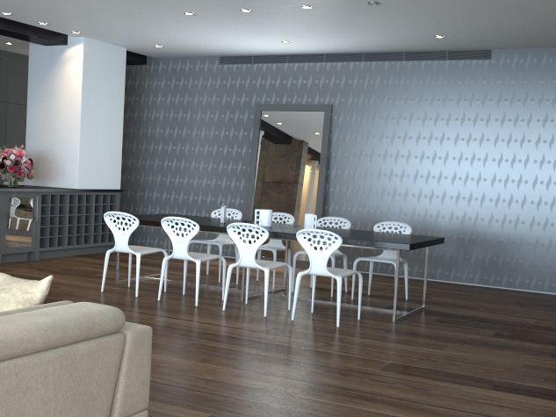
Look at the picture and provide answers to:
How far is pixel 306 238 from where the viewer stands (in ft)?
22.4

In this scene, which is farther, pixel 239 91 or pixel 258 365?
pixel 239 91

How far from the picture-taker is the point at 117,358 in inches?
127

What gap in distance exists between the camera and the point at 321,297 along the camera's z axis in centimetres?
832

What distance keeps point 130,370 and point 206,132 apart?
8677 mm

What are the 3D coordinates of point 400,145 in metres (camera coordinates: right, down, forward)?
(1.63, -0.84, 10.43)

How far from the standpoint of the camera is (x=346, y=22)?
863cm

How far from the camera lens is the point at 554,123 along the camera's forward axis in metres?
9.56

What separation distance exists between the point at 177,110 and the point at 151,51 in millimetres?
1003

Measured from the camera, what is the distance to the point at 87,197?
1101cm

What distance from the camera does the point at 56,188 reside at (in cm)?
1041

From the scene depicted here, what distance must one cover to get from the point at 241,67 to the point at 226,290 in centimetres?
515

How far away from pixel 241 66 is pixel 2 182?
428 cm

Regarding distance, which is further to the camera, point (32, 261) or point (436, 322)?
point (32, 261)

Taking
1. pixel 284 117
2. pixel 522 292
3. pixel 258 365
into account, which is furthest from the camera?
pixel 284 117

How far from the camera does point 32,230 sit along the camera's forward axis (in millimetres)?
9931

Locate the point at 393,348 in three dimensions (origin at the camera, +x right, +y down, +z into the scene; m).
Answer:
(0.88, 1.08, 5.97)

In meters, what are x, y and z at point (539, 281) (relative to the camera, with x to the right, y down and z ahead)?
(3.22, 0.90, 9.66)

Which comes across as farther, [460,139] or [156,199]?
[156,199]

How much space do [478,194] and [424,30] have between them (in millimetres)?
2331

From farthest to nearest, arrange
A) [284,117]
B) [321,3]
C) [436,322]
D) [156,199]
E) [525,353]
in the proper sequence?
[156,199] > [284,117] > [321,3] > [436,322] > [525,353]

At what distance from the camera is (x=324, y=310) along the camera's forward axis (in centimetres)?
752

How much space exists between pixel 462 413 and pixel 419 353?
1467 millimetres
